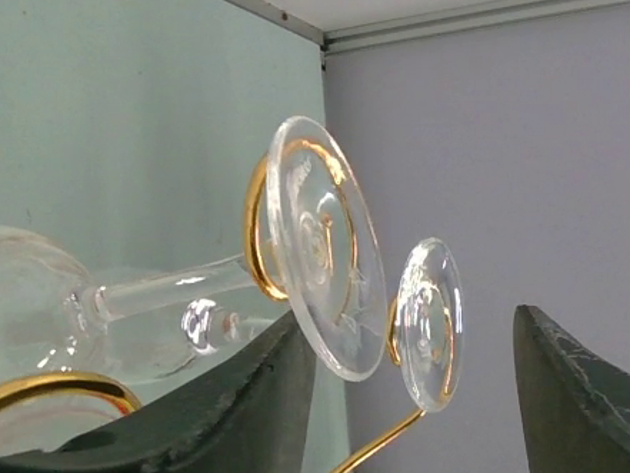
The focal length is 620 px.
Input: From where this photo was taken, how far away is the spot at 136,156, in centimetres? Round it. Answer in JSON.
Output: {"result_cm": 60}
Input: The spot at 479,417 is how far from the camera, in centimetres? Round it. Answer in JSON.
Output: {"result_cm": 89}
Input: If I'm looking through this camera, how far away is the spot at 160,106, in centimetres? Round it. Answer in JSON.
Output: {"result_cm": 63}
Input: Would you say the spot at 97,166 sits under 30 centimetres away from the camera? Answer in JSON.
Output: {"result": false}
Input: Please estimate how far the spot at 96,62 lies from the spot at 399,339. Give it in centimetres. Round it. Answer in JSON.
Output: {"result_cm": 44}
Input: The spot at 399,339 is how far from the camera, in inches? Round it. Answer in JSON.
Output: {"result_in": 9}
